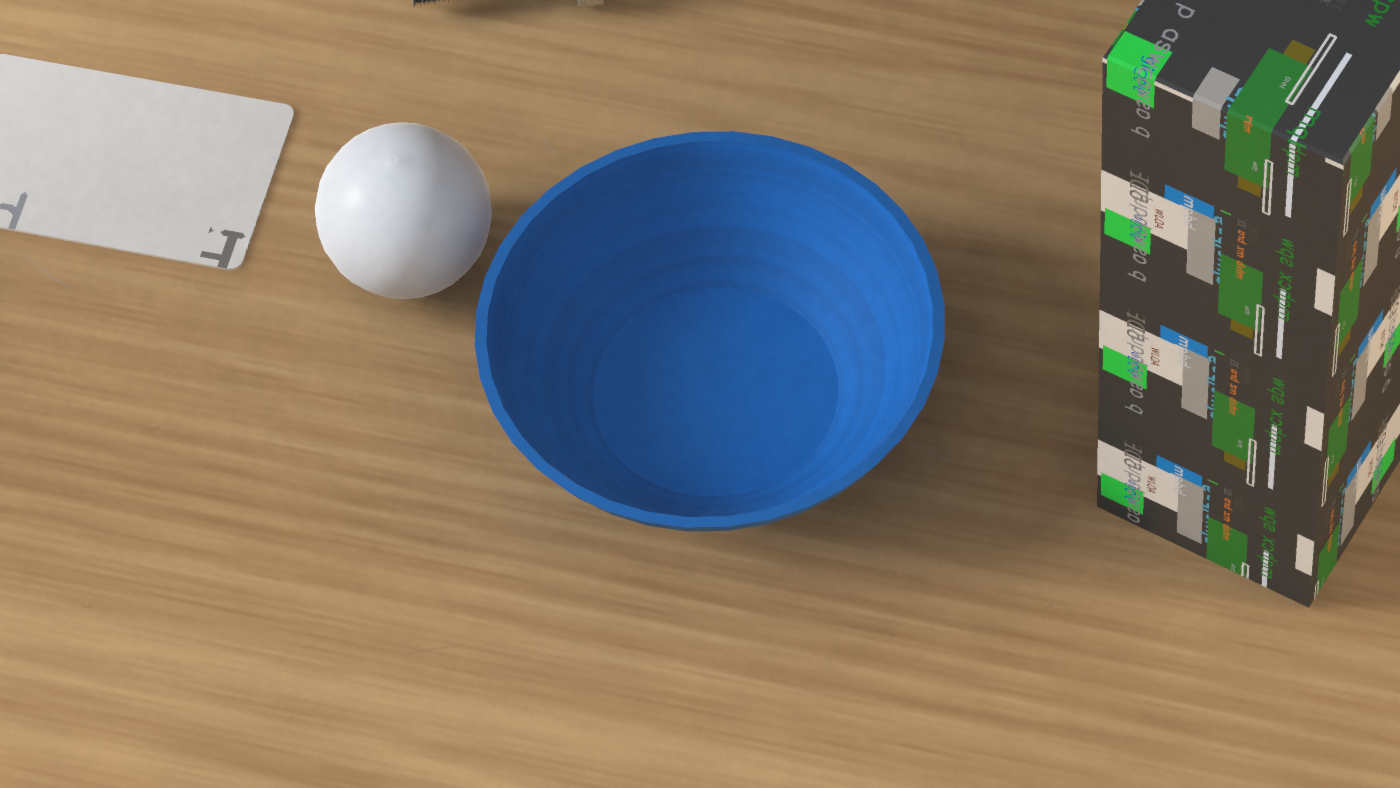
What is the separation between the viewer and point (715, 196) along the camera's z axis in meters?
1.43

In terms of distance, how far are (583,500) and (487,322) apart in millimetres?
56

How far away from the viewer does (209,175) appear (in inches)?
57.63

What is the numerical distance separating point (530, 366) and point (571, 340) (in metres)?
0.02

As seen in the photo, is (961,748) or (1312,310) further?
(961,748)

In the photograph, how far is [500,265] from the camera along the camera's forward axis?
140.2cm

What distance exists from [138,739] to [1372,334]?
12.75 inches

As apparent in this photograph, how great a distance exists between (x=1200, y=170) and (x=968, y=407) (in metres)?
0.18

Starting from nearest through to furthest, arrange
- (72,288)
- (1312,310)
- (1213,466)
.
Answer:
(1312,310) → (1213,466) → (72,288)

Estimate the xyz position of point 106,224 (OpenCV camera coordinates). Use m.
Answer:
(-0.157, -0.045, 1.457)

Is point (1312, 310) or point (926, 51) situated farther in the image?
point (926, 51)

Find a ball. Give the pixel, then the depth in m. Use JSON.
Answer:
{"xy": [403, 210], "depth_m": 1.405}

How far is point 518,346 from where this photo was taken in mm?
1404

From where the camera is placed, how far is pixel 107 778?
4.493 ft

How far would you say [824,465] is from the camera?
4.579 feet

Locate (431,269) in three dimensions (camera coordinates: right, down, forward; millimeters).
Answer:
(-69, -32, 1413)

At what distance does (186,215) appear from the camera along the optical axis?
1.46 m

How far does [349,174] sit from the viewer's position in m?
1.41
